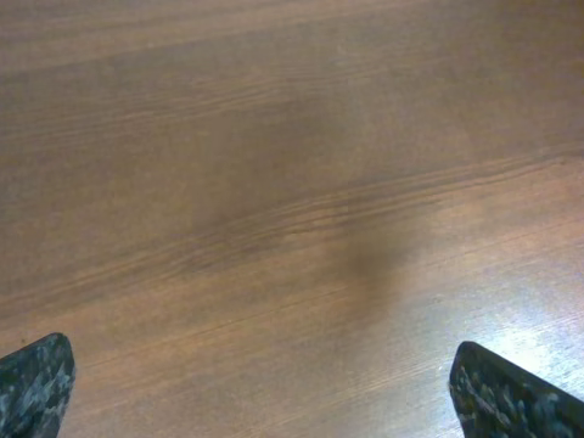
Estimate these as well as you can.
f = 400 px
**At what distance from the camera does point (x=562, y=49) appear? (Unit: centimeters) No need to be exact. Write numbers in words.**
fifty-nine centimetres

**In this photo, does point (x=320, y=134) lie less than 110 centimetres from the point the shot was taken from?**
yes

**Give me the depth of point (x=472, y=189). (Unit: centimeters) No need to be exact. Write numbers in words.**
forty-nine centimetres

